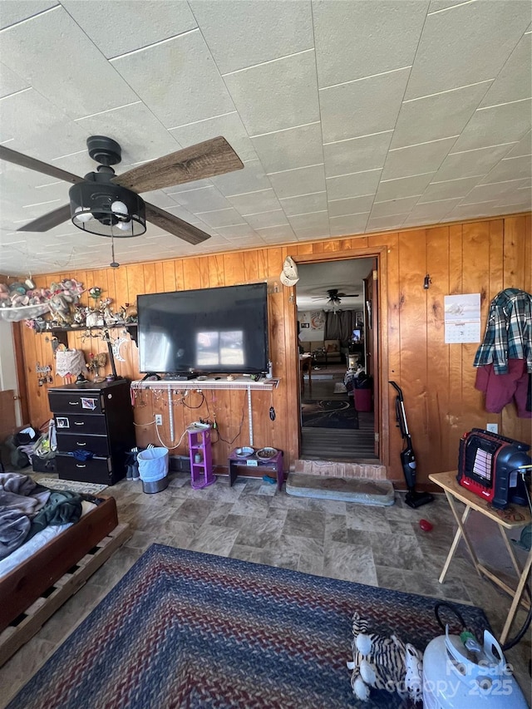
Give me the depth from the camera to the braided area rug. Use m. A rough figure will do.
around 1.4 m
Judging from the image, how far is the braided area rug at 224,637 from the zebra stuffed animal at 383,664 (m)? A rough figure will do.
around 0.6 m
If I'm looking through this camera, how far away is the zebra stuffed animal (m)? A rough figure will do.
around 1.3 m
